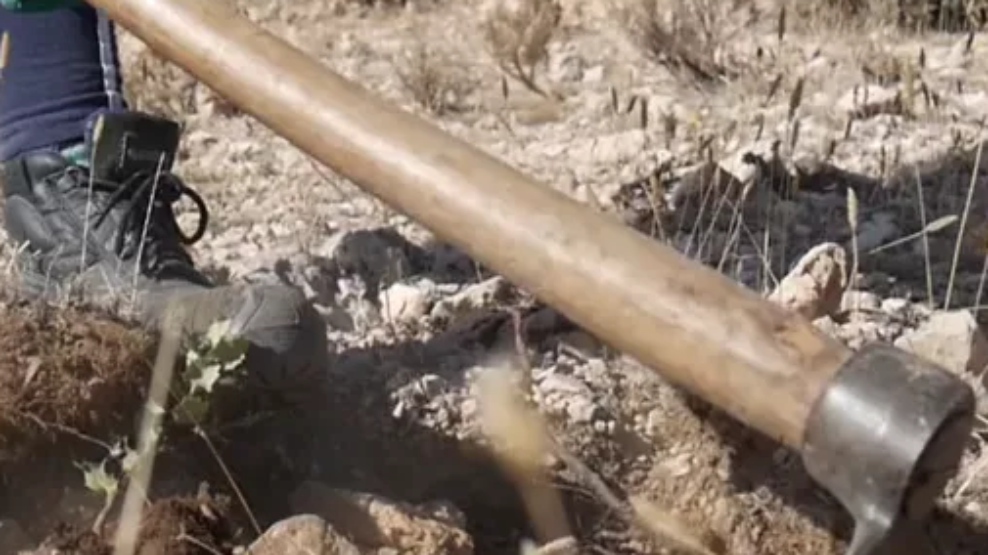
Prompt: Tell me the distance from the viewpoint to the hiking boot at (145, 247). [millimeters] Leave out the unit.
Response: 1338

